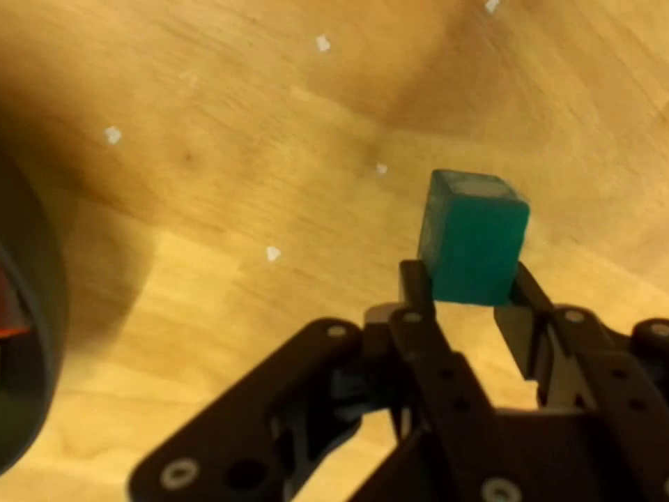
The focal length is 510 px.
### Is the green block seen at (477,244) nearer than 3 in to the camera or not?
No.

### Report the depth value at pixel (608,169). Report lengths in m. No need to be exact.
0.21 m.

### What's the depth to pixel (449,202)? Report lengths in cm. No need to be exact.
15 cm.

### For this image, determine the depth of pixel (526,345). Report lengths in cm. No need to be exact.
14 cm.

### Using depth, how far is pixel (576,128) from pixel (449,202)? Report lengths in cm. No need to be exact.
9 cm.

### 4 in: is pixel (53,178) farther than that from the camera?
Yes.

